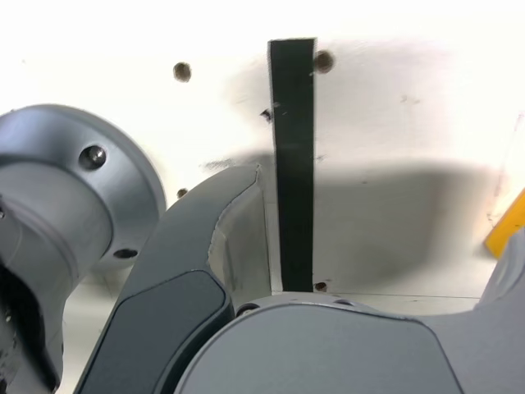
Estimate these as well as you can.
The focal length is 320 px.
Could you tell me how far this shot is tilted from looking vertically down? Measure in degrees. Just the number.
31
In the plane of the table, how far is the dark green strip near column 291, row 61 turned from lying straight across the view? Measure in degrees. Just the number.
86
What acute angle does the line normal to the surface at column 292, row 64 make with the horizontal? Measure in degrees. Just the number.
90
